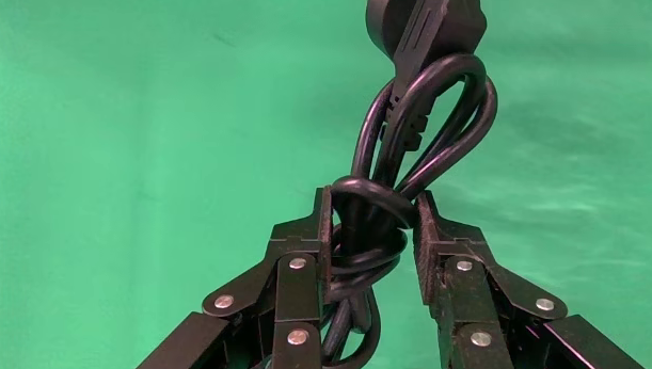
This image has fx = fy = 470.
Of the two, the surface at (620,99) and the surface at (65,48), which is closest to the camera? The surface at (620,99)
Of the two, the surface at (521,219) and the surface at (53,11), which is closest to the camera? The surface at (521,219)
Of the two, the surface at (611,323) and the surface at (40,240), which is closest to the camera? The surface at (611,323)
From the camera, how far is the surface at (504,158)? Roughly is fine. 247 mm
